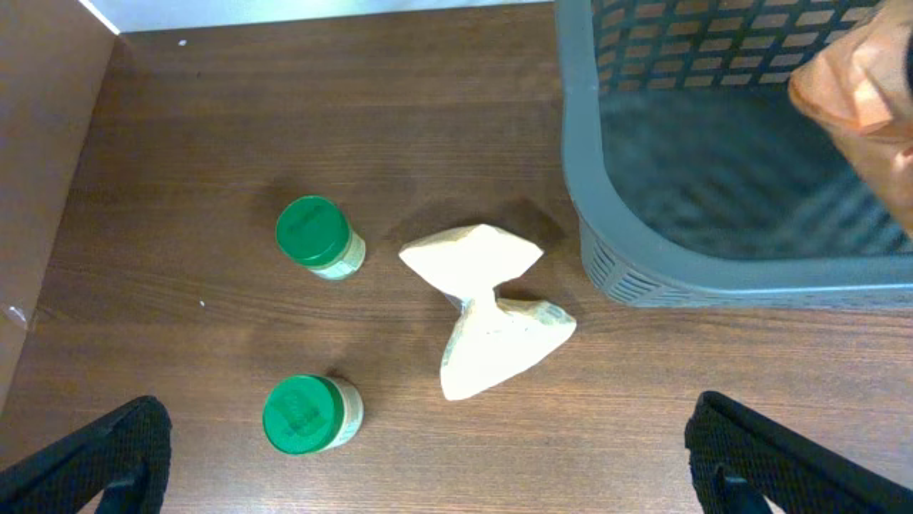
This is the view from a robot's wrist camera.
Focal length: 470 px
If a person has spotted the white pouch, is looking rightward in the picture the right advice for finding the bottle located at (318, 240)?
[A] no [B] yes
A
Nudge the bottle located at (318, 240) a little leftward in the picture: are the white pouch and the bottle located at (318, 240) then closer together or further apart?
[A] further apart [B] closer together
A
